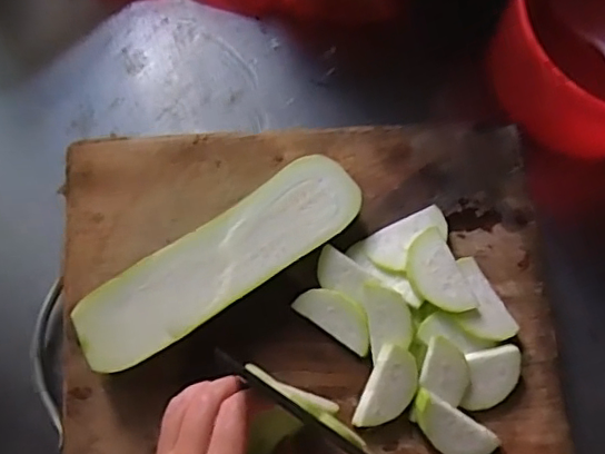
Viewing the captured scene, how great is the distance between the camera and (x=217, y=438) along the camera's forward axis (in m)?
0.366

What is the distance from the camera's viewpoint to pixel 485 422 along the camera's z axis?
44.3cm

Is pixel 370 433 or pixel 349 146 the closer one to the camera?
pixel 370 433

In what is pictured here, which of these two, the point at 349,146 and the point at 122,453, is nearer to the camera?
the point at 122,453

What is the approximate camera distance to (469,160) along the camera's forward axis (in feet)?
1.620

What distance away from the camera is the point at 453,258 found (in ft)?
1.487

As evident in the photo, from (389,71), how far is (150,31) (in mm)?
210

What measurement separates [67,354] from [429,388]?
0.259 metres

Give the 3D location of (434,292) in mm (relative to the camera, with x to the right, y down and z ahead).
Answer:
(92, 46, 445)

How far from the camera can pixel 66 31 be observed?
547 mm

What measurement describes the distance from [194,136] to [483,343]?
0.264m

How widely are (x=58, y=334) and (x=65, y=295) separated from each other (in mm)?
30

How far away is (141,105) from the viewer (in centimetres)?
52.5

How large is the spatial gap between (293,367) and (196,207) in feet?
0.466

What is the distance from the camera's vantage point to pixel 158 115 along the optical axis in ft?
1.722

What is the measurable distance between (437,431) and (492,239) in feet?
0.481

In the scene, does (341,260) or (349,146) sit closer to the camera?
(341,260)

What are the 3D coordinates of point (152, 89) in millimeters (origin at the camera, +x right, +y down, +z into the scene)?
(-128, -118, 529)

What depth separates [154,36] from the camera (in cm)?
54.1

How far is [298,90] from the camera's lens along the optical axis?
53.8cm

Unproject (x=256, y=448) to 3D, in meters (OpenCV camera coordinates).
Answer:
(-0.031, 0.147, 0.413)
